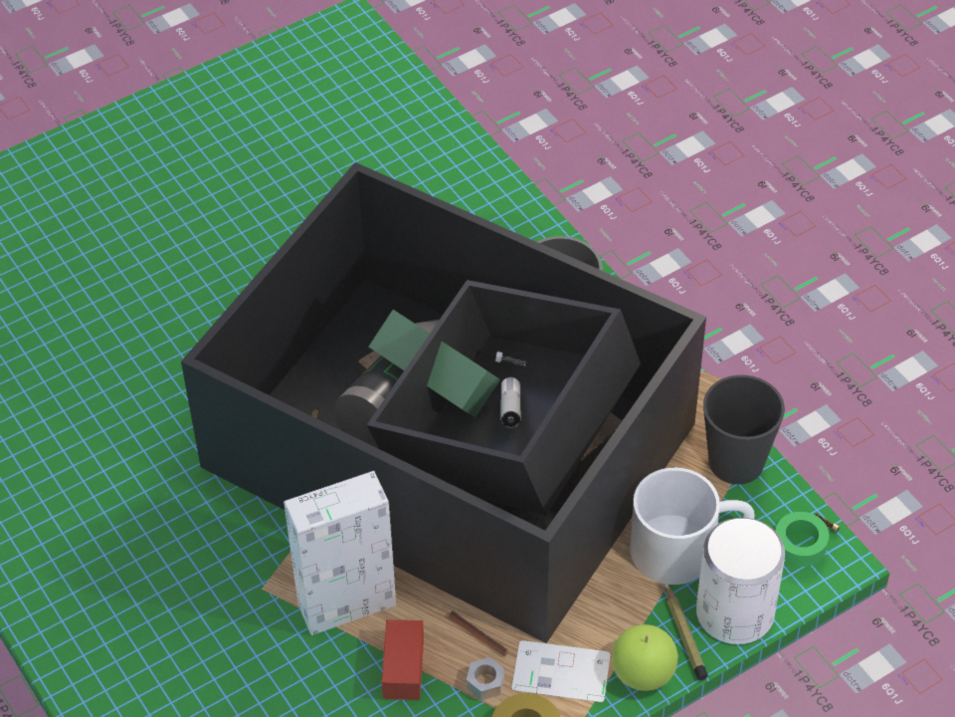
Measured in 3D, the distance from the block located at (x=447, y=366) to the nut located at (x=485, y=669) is 29 cm.
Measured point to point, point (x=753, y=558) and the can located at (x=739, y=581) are 3 cm apart.
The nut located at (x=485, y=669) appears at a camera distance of 205 cm.
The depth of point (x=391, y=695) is 204 cm.
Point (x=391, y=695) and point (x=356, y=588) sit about 10 cm from each other.
